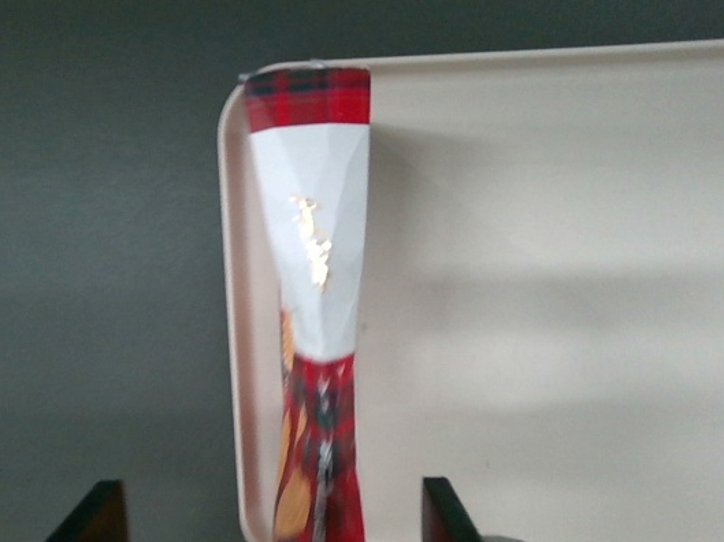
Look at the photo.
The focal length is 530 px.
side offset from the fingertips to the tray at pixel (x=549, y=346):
13.5 centimeters to the right.
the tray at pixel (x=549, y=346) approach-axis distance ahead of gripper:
10.9 centimeters.
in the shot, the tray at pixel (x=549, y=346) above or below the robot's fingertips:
Above.
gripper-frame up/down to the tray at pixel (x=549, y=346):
1.9 centimeters up.
